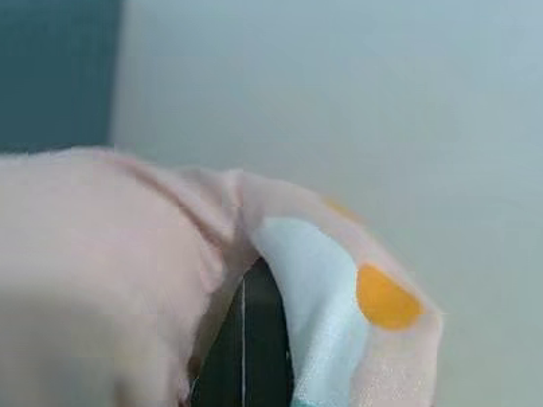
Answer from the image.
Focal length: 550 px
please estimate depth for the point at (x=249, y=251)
Approximately 4.1 in.
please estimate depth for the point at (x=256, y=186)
Approximately 4.2 in.
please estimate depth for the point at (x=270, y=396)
Approximately 2.7 in.
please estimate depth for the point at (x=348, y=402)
Approximately 2.6 in.
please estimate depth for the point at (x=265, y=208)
Approximately 4.0 in.
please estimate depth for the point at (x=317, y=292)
Approximately 3.2 in.
